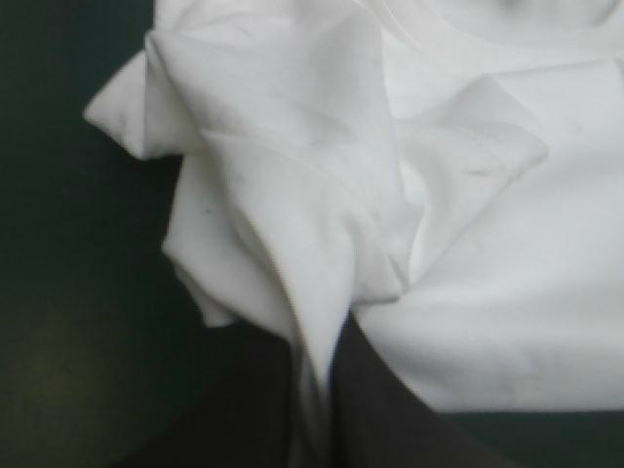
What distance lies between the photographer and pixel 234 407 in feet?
0.240

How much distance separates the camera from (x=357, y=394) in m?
0.077

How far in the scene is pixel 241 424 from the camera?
0.224 feet

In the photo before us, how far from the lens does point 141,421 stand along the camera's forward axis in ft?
0.781

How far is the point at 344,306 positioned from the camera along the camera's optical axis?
107 millimetres

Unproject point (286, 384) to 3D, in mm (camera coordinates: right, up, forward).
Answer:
(-4, -30, 82)

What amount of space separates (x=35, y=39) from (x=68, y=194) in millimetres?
84

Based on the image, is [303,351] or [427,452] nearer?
[427,452]

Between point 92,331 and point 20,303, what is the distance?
3.7 centimetres

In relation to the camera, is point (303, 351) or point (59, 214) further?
point (59, 214)

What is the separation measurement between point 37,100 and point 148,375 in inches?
5.95

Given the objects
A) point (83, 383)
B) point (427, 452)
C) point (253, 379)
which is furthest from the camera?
point (83, 383)

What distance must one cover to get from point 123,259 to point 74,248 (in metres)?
0.025

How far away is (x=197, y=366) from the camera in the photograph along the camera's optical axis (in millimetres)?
240

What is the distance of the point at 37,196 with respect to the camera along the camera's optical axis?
0.245m

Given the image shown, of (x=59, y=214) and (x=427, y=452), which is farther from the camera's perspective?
(x=59, y=214)

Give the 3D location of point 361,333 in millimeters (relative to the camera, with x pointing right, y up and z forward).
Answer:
(11, -25, 99)

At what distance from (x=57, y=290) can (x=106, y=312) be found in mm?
27

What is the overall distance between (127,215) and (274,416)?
0.198 metres

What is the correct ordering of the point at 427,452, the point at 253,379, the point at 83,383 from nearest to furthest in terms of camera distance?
1. the point at 427,452
2. the point at 253,379
3. the point at 83,383

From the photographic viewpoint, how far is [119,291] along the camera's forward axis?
9.53 inches

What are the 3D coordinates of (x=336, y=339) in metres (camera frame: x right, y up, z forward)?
(0.006, -0.026, 0.095)

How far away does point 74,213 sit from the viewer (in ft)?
0.803
